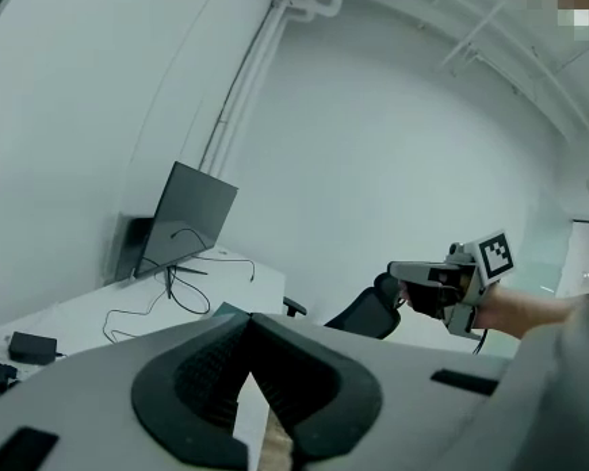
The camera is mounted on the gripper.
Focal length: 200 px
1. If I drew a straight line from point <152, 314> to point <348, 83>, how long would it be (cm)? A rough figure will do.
The distance is about 203 cm.
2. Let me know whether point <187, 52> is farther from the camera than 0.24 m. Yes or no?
Yes
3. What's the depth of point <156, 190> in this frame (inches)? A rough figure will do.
It's about 29 in away.
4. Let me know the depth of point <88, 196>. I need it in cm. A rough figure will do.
Somewhere near 41 cm.
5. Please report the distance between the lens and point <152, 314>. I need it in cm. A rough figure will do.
Approximately 52 cm.
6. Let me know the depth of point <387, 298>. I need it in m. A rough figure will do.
Looks like 1.07 m.
